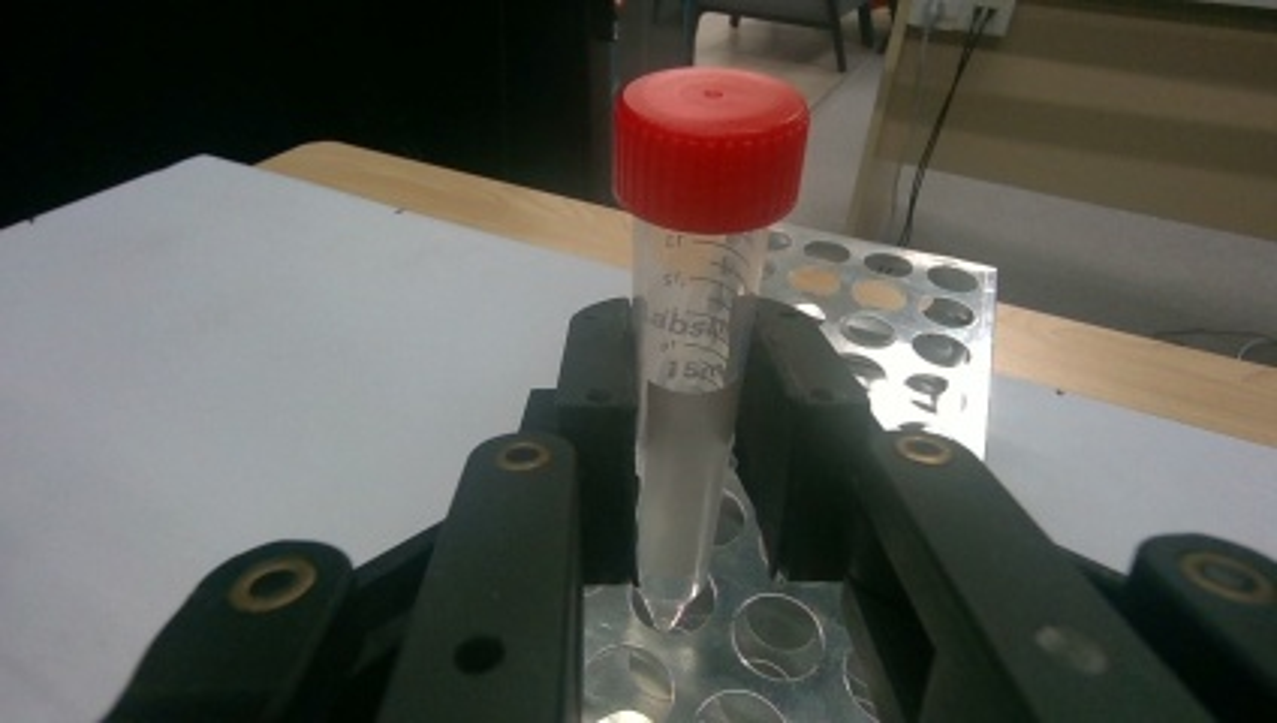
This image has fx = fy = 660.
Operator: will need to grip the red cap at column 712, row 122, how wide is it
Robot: About 1.9cm.
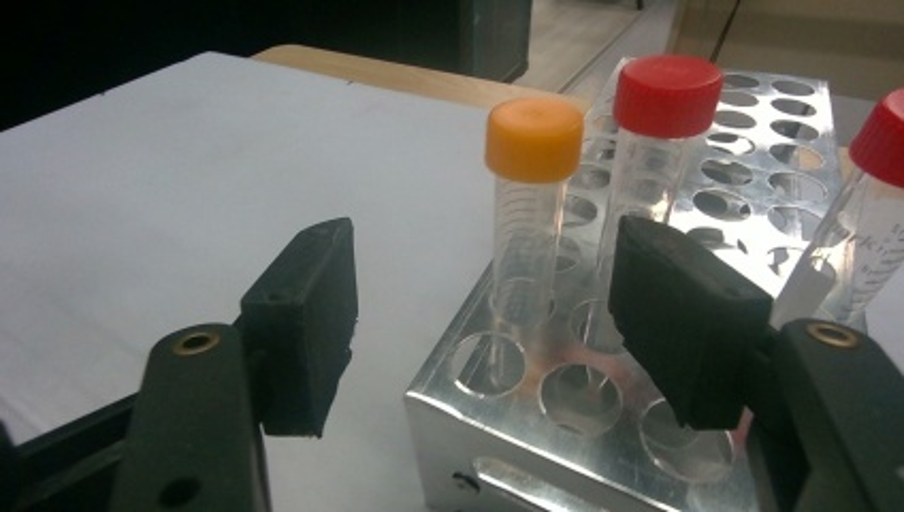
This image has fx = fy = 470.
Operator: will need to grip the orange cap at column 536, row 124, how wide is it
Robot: About 2.0cm.
